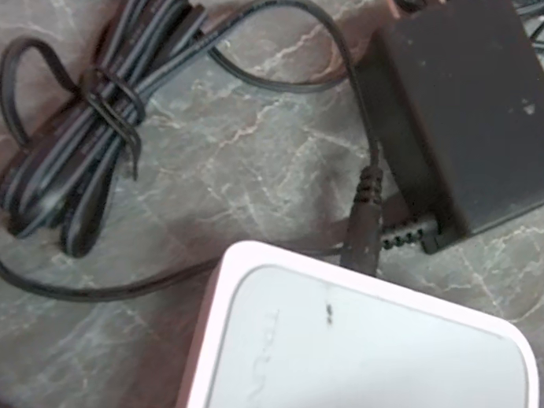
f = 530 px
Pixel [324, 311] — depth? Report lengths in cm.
around 9.6 cm
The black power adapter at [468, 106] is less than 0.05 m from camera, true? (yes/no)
no
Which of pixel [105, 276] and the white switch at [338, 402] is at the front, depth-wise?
the white switch at [338, 402]
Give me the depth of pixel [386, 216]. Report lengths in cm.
around 12.4 cm
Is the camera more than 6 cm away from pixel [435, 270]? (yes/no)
yes
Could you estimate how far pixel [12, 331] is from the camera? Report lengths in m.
around 0.105 m
